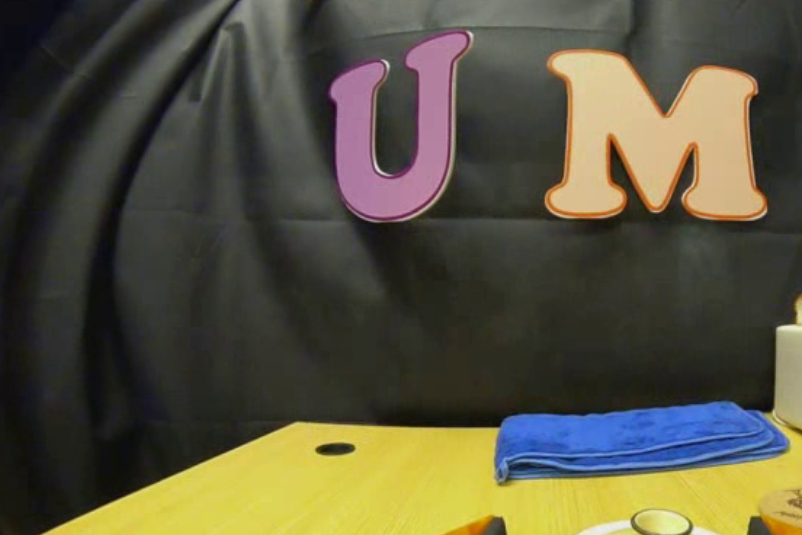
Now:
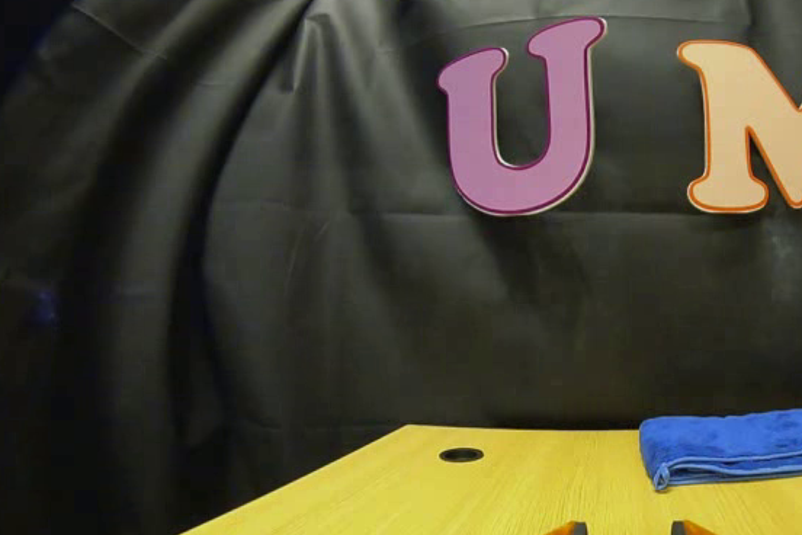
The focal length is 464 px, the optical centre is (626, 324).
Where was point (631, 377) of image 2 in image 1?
[495, 376]
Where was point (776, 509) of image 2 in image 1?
[605, 505]
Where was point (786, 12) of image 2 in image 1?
[672, 18]
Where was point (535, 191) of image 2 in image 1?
[404, 198]
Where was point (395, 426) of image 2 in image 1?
[286, 423]
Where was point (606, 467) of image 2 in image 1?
[461, 461]
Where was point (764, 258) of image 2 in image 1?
[626, 261]
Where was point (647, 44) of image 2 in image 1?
[523, 53]
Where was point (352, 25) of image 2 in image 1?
[262, 35]
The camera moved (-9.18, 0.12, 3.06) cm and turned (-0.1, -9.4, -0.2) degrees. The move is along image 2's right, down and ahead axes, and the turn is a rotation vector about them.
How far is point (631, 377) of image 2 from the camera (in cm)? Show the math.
Same point in image 1: (495, 376)
Lens distortion: too large to triangulate
Depth ≈ 66.5 cm
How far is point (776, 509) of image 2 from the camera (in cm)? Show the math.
Same point in image 1: (605, 505)
Lens distortion: too large to triangulate
Depth ≈ 37.2 cm
